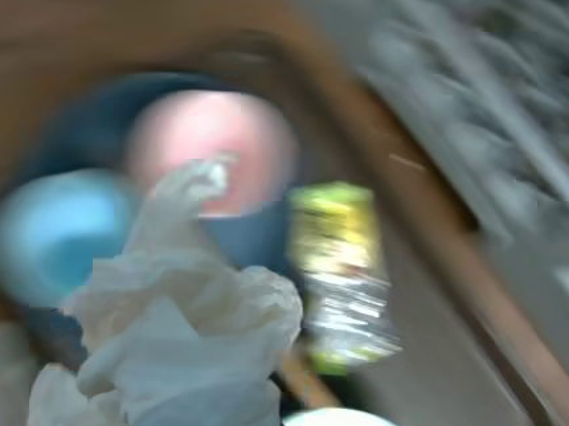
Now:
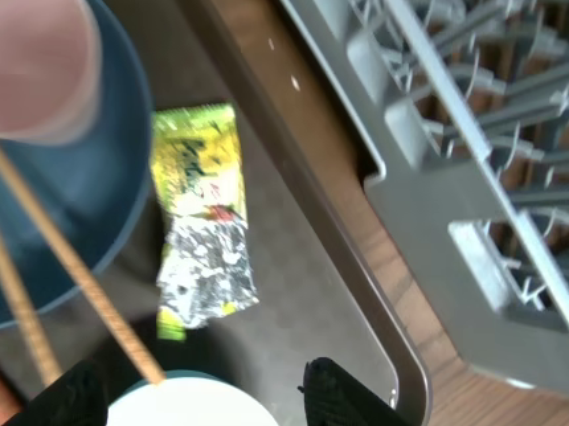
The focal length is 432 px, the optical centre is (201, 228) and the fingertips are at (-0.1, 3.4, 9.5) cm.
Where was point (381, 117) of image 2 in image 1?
[482, 183]
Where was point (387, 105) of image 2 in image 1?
[487, 174]
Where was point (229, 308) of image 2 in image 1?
[372, 356]
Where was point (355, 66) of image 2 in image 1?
[454, 144]
